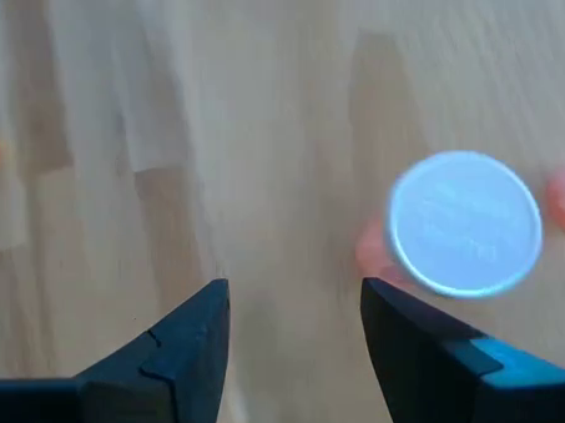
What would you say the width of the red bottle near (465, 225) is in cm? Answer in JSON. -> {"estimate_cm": 2.8}
